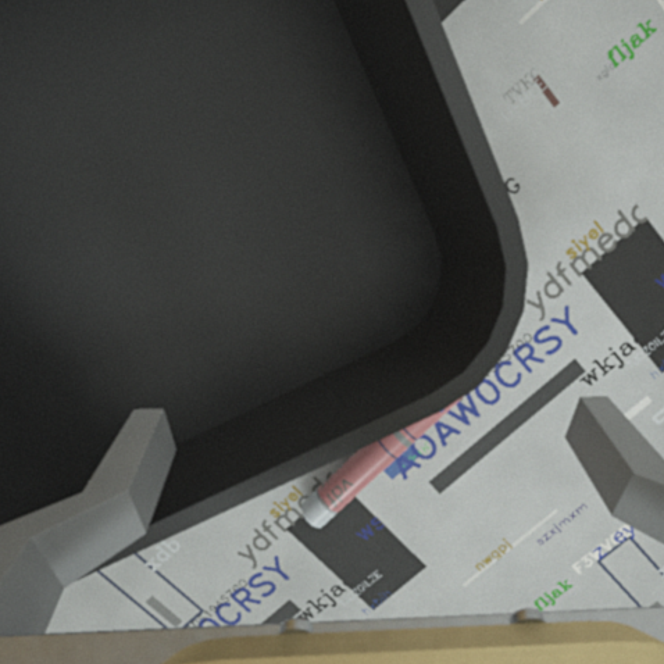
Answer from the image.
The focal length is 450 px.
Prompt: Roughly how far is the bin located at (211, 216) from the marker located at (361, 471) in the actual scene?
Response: 4.3 in

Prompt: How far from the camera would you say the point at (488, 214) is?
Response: 4.0 in

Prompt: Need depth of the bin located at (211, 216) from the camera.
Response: 6.3 in

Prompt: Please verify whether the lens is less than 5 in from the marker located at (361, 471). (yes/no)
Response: no

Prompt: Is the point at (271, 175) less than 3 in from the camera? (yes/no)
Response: no

